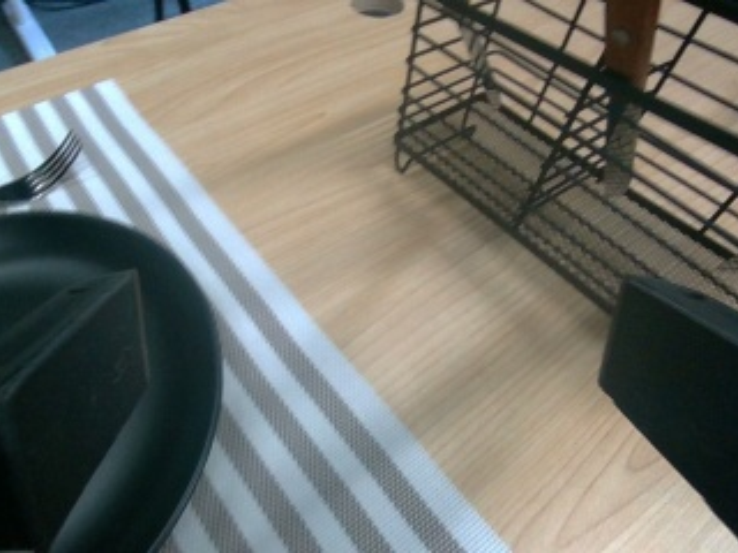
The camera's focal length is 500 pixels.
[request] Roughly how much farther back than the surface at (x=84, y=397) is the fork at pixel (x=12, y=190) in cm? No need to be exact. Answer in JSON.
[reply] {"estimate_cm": 22}
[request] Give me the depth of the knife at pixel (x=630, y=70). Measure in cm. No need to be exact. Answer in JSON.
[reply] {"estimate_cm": 18}
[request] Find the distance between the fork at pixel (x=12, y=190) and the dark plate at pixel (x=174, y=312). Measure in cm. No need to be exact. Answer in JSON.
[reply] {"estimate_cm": 16}
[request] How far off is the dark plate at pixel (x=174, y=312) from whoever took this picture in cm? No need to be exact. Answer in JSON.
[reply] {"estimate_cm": 24}
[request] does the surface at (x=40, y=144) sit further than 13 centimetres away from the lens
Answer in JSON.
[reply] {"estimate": true}
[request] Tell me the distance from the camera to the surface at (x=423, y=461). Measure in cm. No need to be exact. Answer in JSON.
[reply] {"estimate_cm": 22}
